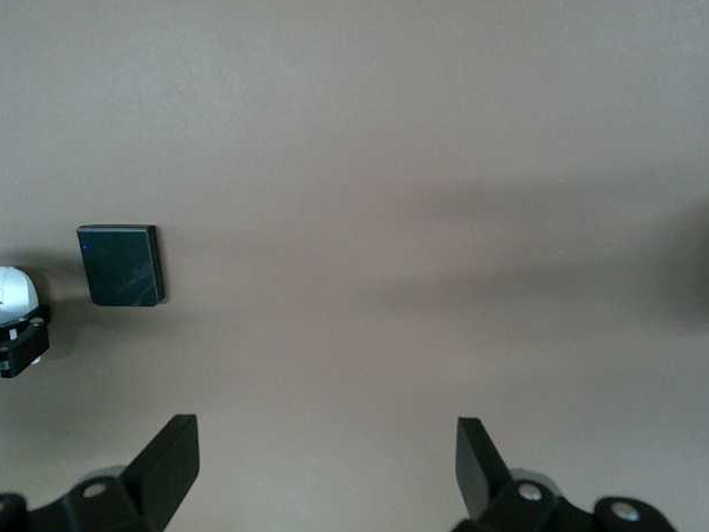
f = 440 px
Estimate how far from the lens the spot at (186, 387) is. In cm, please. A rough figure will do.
50 centimetres
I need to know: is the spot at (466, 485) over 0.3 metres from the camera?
No
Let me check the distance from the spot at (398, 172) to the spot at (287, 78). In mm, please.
131 millimetres
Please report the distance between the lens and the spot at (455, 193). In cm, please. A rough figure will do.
42 centimetres
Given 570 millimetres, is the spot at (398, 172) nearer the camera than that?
Yes
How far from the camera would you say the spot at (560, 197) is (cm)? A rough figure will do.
41 centimetres
